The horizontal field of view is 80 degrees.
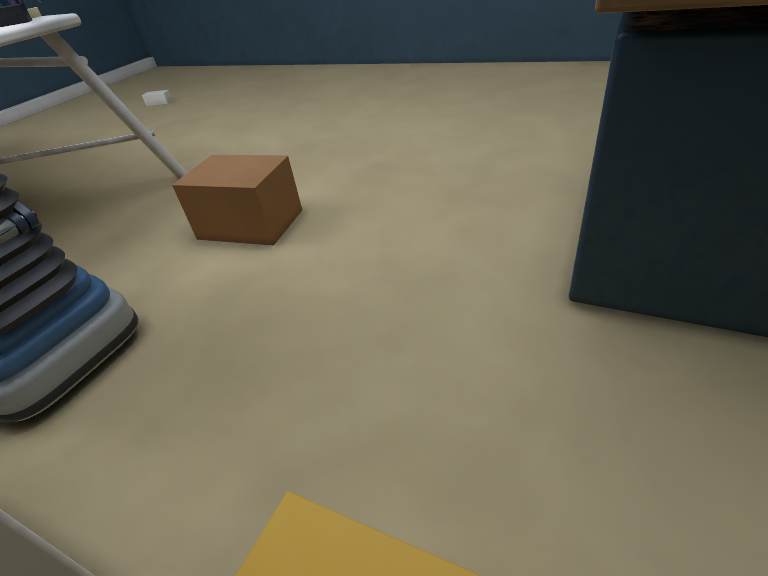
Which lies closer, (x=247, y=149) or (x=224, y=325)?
(x=224, y=325)

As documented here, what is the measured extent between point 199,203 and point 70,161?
1622 millimetres

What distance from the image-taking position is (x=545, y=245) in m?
1.504

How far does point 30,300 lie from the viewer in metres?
1.126

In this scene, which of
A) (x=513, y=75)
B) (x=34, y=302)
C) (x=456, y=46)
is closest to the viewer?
(x=34, y=302)

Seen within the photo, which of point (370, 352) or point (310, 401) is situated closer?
point (310, 401)

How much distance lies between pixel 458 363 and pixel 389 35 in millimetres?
3077

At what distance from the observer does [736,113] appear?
85.4 centimetres

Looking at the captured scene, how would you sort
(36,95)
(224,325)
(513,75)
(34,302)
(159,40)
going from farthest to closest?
(159,40)
(36,95)
(513,75)
(224,325)
(34,302)

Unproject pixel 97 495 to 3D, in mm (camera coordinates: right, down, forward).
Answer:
(-630, 456, 1001)

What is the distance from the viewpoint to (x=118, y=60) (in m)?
4.267

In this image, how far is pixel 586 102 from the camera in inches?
95.81

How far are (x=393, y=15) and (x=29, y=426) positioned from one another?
10.908ft

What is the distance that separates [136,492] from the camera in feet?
3.264

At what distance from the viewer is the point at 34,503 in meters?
1.004

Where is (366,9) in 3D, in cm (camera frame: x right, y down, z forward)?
(-13.0, -206.3, 337.2)

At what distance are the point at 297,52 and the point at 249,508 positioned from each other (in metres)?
3.801

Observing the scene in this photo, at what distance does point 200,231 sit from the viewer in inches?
69.76

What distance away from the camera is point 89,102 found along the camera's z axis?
147.90 inches

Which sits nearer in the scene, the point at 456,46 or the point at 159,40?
the point at 456,46

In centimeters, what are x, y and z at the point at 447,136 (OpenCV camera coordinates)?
(32.2, -76.7, 230.6)

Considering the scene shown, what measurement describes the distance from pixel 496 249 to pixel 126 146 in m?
2.441

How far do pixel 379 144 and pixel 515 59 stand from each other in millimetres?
1511
